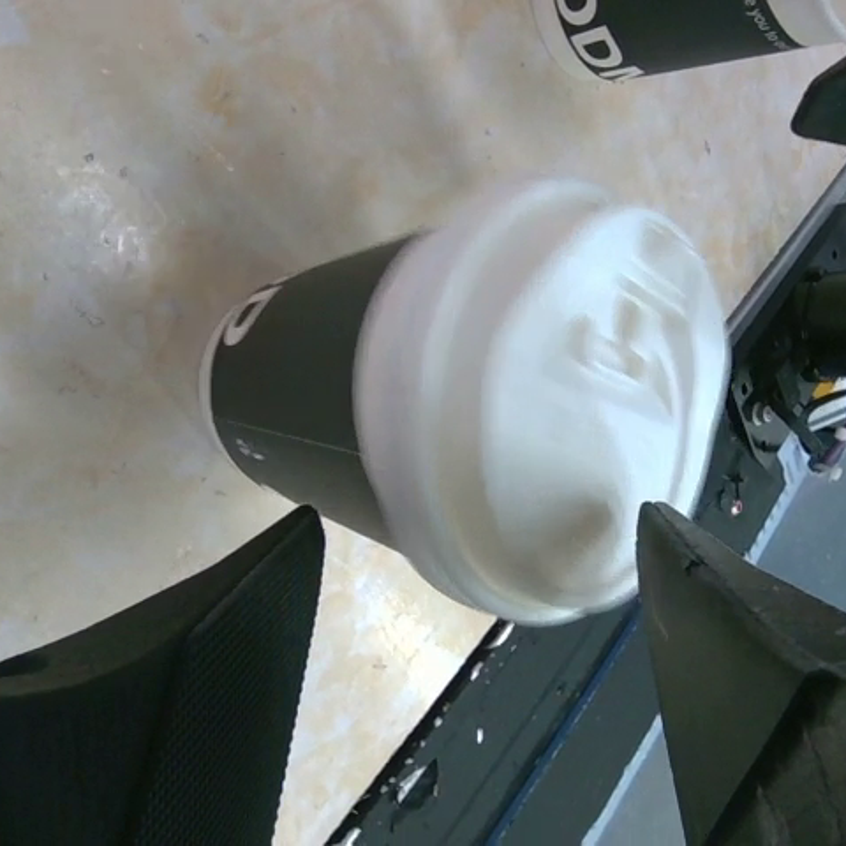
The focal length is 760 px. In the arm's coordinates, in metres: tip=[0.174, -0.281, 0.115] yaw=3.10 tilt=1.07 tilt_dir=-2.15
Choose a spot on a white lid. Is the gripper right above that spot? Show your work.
White lid: at (541, 365)
Going straight down, the gripper lands at: (479, 521)
Gap right in the image: about -0.005 m, after correcting for the viewing angle (in raw pixels, the point is right of the landing spot)
Gap up in the image: about 0.029 m
Image right, in the arm's axes = (cos(yaw), sin(yaw)) = (cos(3.10), sin(3.10)) = (-0.999, 0.042)
Image up, in the arm's axes = (-sin(yaw), cos(yaw)) = (-0.042, -0.999)
Move = gap right * image right + gap up * image up = -0.005 * (-0.999, 0.042) + 0.029 * (-0.042, -0.999) = (0.004, -0.029) m
Goal = tip + move = (0.174, -0.281) + (0.004, -0.029) = (0.178, -0.310) m
Length of the move = sqrt(0.004^2 + (-0.029)^2) = 0.029 m
Lined up (within 0.02 m)? 0.029 >= 0.02, so no
